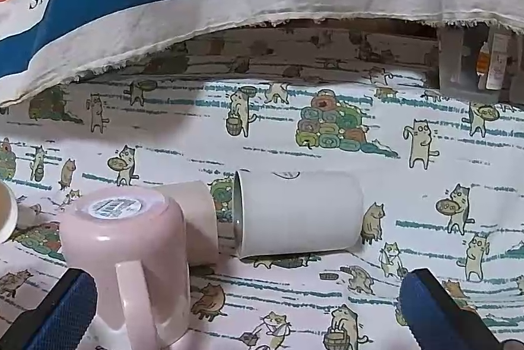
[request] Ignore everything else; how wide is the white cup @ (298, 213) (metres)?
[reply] approx. 0.073 m
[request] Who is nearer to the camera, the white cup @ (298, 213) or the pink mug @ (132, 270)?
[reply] the pink mug
